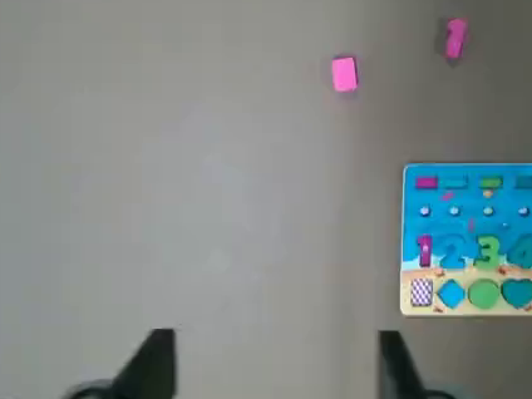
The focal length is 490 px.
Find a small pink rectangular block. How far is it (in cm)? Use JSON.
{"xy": [345, 70], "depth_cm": 50.2}
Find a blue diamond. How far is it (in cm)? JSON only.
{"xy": [451, 292], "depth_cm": 55.4}
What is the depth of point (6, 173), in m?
0.55
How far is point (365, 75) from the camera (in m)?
0.51
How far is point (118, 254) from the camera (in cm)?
56.9
